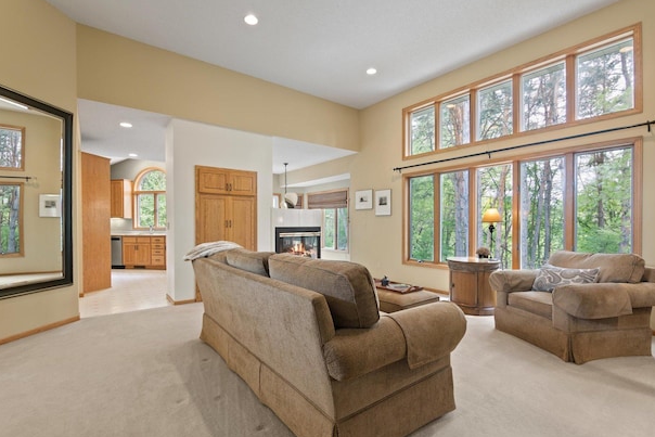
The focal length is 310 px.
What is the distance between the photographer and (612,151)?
3.48 meters

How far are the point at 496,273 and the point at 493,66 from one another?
3.05m

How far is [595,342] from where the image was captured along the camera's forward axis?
2.49 meters

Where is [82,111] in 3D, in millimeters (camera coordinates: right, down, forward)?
(-3232, -1415, 4006)

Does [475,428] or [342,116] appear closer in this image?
[475,428]

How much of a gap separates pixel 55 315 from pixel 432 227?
209 inches

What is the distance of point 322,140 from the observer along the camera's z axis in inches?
234

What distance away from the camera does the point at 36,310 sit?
10.4ft

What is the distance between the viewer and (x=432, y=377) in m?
1.71

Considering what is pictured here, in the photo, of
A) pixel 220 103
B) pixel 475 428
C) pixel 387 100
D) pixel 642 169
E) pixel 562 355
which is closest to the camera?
pixel 475 428

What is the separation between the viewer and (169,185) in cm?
441

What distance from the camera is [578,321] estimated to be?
8.13 feet

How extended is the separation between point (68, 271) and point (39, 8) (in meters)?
2.84

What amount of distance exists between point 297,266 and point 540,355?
2403mm

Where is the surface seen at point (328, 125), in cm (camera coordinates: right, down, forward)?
(1, -182, 601)

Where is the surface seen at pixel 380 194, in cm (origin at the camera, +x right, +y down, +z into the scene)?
(103, -47, 603)

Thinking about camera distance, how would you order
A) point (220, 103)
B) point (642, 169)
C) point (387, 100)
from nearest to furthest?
point (642, 169)
point (220, 103)
point (387, 100)

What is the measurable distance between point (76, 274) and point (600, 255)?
223 inches

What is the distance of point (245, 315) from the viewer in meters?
1.91

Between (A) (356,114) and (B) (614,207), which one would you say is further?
(A) (356,114)

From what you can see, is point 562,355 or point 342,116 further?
point 342,116

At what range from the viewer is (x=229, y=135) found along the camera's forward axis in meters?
4.81

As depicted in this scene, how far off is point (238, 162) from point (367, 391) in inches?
166
